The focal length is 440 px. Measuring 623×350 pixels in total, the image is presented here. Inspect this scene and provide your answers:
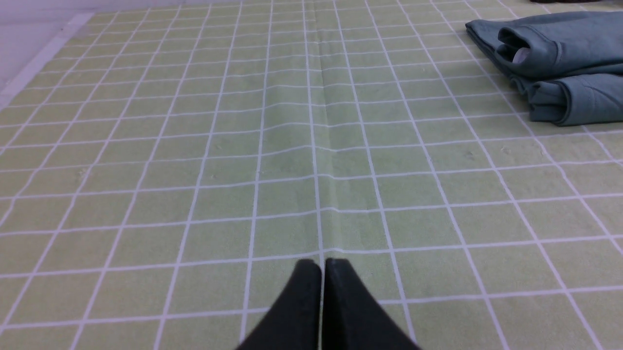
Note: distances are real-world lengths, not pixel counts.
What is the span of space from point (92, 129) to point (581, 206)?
43.3 centimetres

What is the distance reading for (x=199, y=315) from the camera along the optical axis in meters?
0.27

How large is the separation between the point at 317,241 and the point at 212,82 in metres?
0.28

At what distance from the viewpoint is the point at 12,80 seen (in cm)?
53.6

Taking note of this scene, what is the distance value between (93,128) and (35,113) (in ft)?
0.28

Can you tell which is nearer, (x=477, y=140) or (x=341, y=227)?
(x=341, y=227)

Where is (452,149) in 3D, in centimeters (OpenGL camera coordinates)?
(12.0, 2.7, -37.9)

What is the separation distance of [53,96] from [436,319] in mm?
472

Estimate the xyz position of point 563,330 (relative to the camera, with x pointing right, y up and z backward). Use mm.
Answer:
(138, -83, -244)

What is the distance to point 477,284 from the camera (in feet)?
0.89

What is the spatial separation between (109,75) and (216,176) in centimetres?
26.5

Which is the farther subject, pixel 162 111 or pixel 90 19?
pixel 90 19

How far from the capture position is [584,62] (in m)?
0.40

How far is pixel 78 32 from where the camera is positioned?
65.0 centimetres

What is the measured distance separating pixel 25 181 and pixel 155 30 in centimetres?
34.5

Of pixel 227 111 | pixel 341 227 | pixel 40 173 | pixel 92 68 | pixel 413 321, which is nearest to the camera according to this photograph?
pixel 413 321

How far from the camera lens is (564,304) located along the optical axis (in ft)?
0.84

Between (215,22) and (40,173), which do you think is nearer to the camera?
(40,173)

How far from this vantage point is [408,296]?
0.871 feet

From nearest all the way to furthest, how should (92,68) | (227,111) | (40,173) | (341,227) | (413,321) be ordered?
(413,321) → (341,227) → (40,173) → (227,111) → (92,68)

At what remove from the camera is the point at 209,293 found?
27.7cm

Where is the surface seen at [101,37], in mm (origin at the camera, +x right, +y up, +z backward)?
(-302, 206, -632)

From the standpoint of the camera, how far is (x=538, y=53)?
1.319 ft
